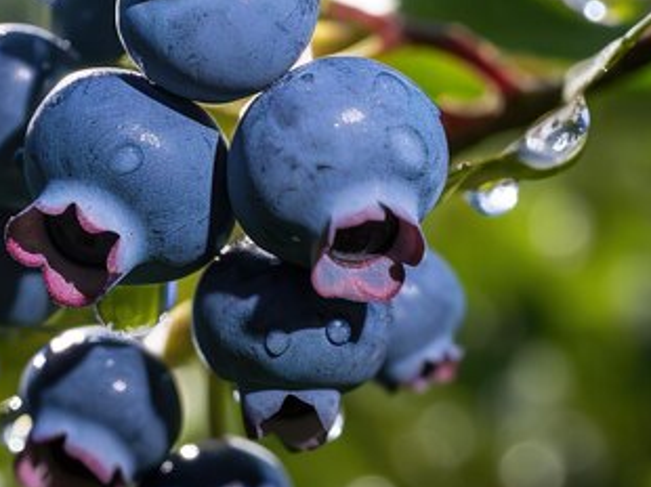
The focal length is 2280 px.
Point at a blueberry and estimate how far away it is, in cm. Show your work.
Position in the image: (341, 173)
Endpoints: (326, 57), (355, 299)
Apparent size = sqrt((355 - 326)^2 + (299 - 57)^2) = 244 px
True size ≈ 1.3 cm
Depth = focal length * true size / apparent size = 2280 * 1.3 / 244 = 12.1 cm
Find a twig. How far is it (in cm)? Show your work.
Position in the image: (437, 40)
Endpoints: (326, 1), (532, 82)
Apparent size = sqrt((532 - 326)^2 + (82 - 1)^2) = 221 px
True size ≈ 1.5 cm
Depth = focal length * true size / apparent size = 2280 * 1.5 / 221 = 15.5 cm
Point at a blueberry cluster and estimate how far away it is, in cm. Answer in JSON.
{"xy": [183, 192], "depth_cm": 12.4}
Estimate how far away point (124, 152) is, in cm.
12.2
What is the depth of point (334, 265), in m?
0.120
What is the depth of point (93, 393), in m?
0.135
